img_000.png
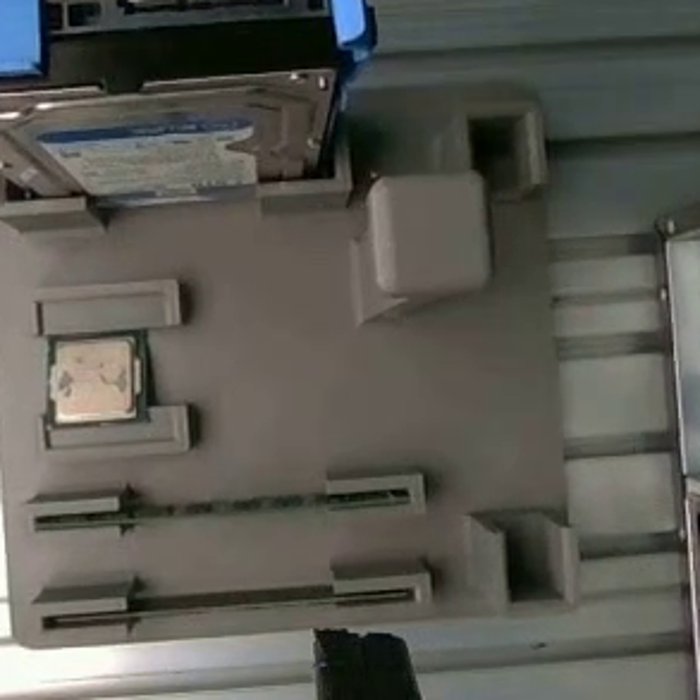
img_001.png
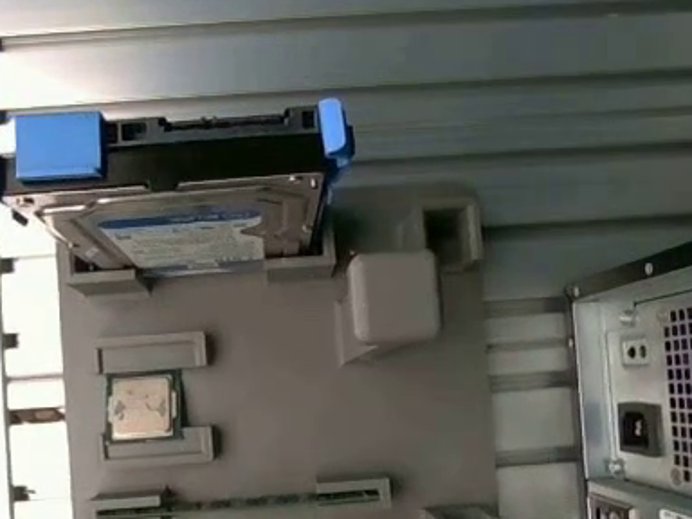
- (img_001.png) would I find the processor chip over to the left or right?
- left
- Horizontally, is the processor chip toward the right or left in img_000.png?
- left
